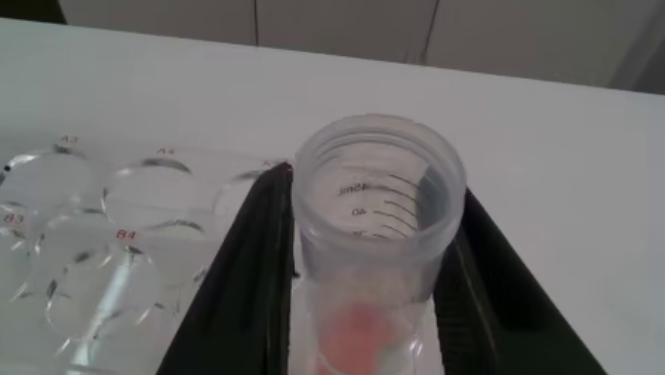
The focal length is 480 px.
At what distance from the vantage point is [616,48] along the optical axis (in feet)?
2.651

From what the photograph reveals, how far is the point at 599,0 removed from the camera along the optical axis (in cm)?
79.8

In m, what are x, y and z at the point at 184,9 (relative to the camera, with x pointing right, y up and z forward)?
(-0.292, 0.350, 0.934)

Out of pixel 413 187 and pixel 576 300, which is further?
pixel 576 300

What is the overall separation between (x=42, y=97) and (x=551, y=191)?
0.297 metres

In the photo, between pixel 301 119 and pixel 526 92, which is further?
pixel 526 92

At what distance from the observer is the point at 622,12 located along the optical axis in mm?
777

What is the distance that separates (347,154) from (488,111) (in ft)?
0.685

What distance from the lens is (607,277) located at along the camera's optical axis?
0.726 ft

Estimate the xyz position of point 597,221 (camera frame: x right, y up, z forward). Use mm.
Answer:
(132, -17, 243)

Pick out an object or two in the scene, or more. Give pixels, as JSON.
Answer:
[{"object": "clear rack", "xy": [8, 230]}]

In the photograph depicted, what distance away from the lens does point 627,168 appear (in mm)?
270

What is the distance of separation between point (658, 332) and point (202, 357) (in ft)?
0.685

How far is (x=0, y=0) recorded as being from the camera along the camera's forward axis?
1678mm

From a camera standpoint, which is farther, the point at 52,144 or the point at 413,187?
the point at 52,144

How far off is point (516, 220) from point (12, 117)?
11.17 inches

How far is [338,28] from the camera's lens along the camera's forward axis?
3.232ft

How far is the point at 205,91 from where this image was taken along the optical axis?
29.2 centimetres
